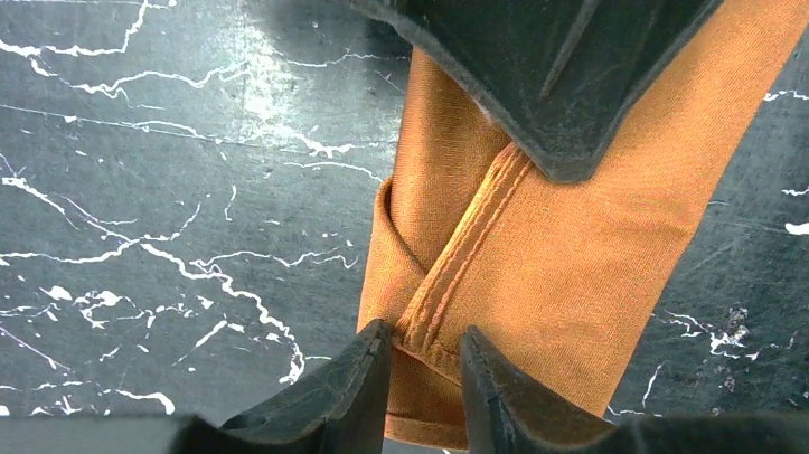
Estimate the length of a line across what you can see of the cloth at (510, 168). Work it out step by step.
Real size ≈ 9.6 cm
Edges: (403, 112), (678, 258)
Size in the image = sqrt((678 - 403)^2 + (258 - 112)^2) = 311 px
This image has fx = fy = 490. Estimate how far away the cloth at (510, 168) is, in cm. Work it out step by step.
Distance = focal length * real size / size in the image = 490 * 9.6 / 311 = 15.1 cm
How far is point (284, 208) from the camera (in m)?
0.174
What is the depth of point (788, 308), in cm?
15.8
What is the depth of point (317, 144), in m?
0.168
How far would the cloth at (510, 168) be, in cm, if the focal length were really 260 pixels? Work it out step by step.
Distance = focal length * real size / size in the image = 260 * 9.6 / 311 = 8.0 cm
